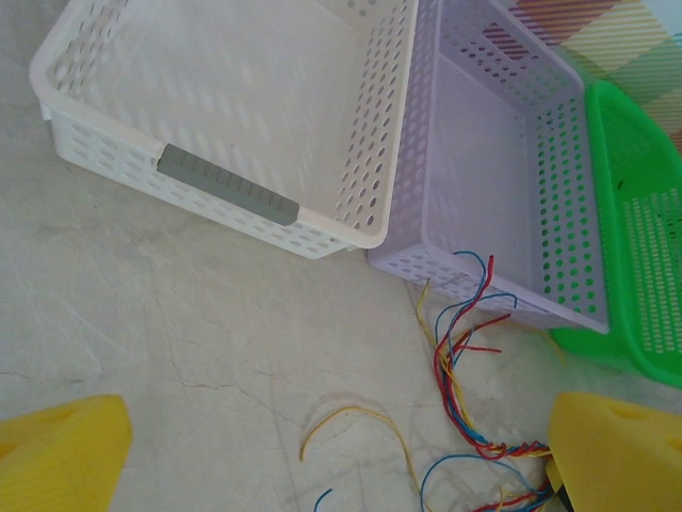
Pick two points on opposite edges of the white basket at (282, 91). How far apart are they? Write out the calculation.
Physical span ~ 22.0 cm
Edge pixels: (53, 129), (400, 129)
Span in the image = 400 - 53 = 347 px
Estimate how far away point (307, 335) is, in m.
0.32
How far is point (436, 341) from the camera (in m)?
0.39
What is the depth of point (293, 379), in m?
0.30
